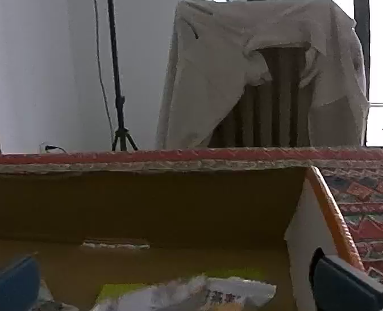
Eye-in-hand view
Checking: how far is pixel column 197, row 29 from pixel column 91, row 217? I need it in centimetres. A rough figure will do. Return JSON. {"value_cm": 83}
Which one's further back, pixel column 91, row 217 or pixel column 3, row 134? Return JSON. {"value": "pixel column 3, row 134"}
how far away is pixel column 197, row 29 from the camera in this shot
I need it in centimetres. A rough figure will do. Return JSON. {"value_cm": 108}
